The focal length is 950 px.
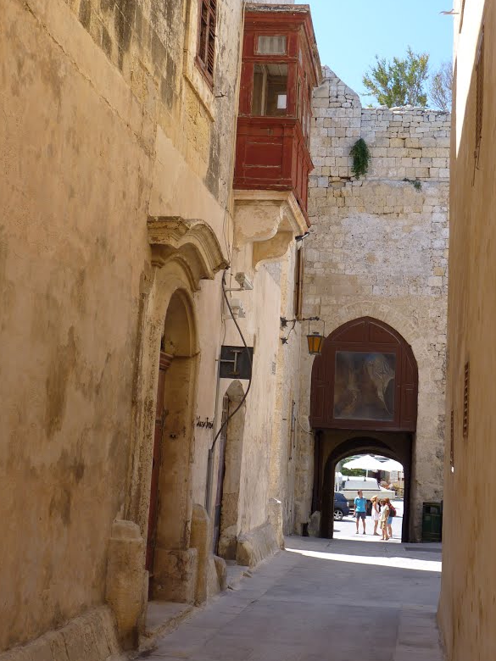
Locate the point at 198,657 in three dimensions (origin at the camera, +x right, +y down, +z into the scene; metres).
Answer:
(-0.38, 2.54, 7.47)

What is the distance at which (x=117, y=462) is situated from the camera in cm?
749

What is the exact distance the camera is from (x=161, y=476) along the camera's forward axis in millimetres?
9496

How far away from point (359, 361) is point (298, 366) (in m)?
1.38

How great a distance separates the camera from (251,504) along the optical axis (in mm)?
14188

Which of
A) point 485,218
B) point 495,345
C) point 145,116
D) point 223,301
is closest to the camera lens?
point 495,345

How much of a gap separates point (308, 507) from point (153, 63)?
14.8 metres

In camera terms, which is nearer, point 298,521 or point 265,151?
point 265,151

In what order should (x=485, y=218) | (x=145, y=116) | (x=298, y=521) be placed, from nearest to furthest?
1. (x=485, y=218)
2. (x=145, y=116)
3. (x=298, y=521)

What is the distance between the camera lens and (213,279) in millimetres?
9851

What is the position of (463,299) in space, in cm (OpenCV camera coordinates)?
(168, -24, 739)

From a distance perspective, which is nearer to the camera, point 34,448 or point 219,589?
point 34,448

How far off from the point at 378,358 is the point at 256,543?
8311 mm

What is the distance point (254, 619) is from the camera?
9363mm

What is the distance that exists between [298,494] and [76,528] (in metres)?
14.8

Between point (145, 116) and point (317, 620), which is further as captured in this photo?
point (317, 620)

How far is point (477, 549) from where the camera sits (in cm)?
503

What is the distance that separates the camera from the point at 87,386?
266 inches

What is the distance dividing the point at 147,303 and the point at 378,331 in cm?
1394

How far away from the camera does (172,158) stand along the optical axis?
878 centimetres

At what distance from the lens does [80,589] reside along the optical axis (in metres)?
6.72

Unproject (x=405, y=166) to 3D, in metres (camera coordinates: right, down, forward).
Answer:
(3.65, -3.80, 21.89)

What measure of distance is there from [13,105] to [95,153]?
1385 millimetres
